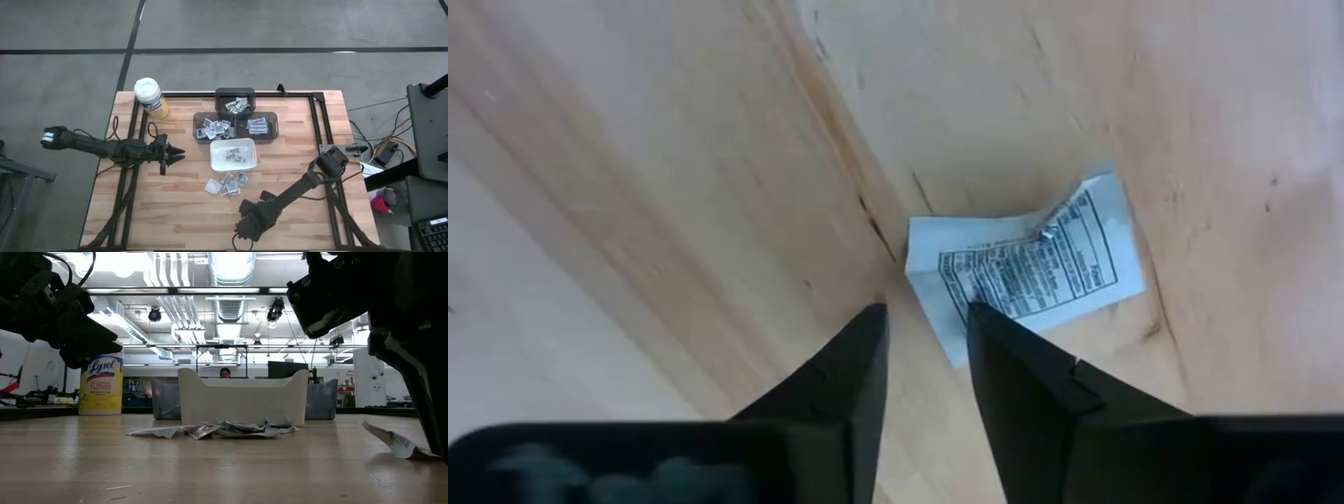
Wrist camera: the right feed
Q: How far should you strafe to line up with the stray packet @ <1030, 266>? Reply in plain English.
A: The lateral shift required before the jaws line up with the stray packet @ <1030, 266> is 18 mm right.
